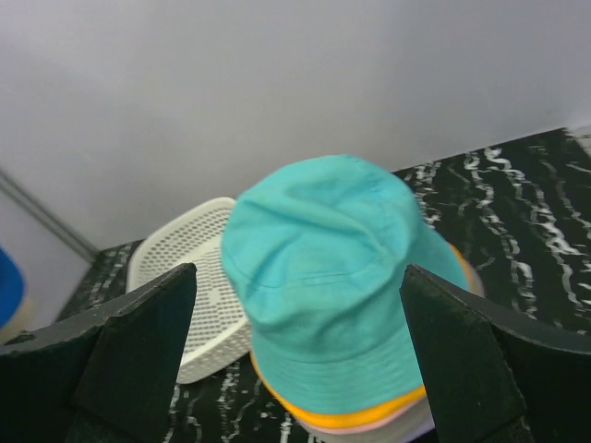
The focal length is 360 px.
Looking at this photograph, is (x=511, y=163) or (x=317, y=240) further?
(x=511, y=163)

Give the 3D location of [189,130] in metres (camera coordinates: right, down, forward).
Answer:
(-0.210, -0.182, 0.693)

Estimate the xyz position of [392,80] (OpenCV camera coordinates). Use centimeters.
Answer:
(15.5, -23.9, 59.5)

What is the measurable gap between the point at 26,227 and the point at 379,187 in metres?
0.898

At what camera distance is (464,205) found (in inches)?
22.84

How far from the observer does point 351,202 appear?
283 millimetres

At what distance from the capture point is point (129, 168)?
0.771 m

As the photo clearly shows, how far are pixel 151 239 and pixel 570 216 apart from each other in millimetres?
716

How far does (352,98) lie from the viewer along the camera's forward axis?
2.038 feet

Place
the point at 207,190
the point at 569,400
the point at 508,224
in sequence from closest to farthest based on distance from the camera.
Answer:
1. the point at 569,400
2. the point at 508,224
3. the point at 207,190

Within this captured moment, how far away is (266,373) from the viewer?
34.5 cm

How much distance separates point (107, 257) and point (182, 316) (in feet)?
3.052

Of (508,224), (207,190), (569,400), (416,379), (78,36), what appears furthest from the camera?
(207,190)

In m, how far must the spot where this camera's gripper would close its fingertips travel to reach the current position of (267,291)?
0.138

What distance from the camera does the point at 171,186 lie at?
799 millimetres

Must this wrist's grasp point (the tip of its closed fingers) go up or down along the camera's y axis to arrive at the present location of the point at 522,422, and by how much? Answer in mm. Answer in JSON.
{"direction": "down", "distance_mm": 19}

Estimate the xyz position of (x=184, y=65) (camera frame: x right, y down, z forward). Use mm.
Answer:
(-194, -270, 608)

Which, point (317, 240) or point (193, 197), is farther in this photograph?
point (193, 197)

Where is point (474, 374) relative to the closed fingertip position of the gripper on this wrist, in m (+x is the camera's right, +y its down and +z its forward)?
(0.044, 0.017, -0.062)

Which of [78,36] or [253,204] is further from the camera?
[78,36]

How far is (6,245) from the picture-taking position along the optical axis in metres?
0.797

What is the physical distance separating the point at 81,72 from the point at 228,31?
0.282 metres

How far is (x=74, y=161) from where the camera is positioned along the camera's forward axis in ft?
2.526

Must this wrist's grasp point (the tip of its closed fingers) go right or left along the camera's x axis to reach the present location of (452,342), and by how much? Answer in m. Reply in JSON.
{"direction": "right", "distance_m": 0.044}

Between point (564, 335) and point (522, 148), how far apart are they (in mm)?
652

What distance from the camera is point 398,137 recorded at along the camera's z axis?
66.4cm

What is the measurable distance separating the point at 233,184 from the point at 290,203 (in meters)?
0.516
